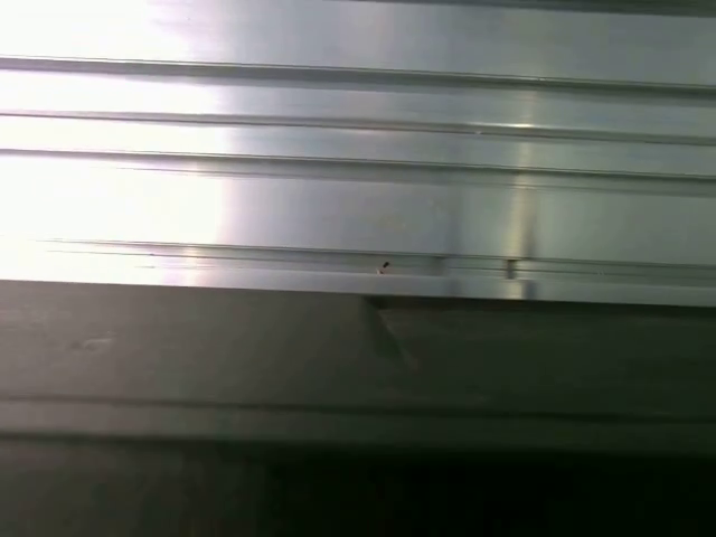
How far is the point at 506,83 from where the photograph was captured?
0.191 meters

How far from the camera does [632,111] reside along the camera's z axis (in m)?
0.193

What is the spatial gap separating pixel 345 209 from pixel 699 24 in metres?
0.175

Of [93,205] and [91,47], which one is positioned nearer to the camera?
[91,47]

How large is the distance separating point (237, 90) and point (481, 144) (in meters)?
0.111

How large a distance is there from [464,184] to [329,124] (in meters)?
0.071

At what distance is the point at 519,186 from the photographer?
0.216 meters

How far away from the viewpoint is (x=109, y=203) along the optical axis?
8.34 inches

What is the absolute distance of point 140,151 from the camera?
0.197m

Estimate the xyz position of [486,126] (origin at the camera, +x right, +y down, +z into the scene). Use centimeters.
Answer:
(5.7, -6.5, 19.5)

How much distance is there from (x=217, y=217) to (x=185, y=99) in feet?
0.178

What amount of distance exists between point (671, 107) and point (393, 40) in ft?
0.412

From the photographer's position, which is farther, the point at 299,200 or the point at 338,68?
the point at 299,200

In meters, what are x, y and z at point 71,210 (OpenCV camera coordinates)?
(-0.138, -0.031, 0.213)

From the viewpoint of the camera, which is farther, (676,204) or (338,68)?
(676,204)

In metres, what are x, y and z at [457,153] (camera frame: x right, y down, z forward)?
(0.046, -0.056, 0.205)

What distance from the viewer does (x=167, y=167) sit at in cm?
20.3

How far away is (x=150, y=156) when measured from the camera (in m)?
0.202

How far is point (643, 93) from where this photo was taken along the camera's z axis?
0.629ft

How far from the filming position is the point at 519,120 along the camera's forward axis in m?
0.194

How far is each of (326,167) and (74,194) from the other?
12.2 centimetres
